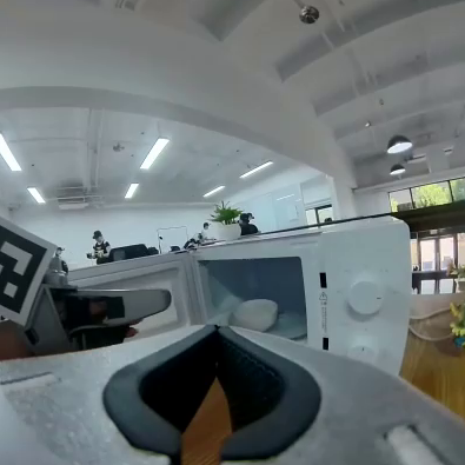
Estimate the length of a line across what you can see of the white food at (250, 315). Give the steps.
Actual span ~ 10.0 cm
Endpoints: (232, 315), (277, 315)
Span in the image = 277 - 232 = 45 px
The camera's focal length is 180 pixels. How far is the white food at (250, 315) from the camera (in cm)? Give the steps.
Distance = focal length * actual span / span in the image = 180 * 10.0 / 45 = 40.0 cm
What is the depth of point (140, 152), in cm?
348.4
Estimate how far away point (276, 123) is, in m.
2.08
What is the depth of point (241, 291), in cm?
57.5
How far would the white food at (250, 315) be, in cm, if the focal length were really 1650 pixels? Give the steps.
Distance = focal length * actual span / span in the image = 1650 * 10.0 / 45 = 366.7 cm
